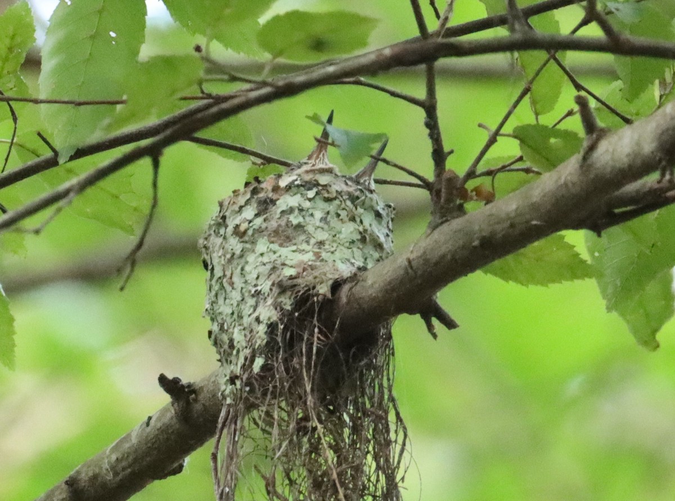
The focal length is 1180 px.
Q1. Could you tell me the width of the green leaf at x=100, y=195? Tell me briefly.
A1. The green leaf at x=100, y=195: about 1.8 cm.

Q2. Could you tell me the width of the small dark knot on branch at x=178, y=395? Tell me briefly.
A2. The small dark knot on branch at x=178, y=395: about 0.7 cm.

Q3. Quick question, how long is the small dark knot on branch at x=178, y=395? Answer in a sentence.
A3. My estimate is 1.3 cm.

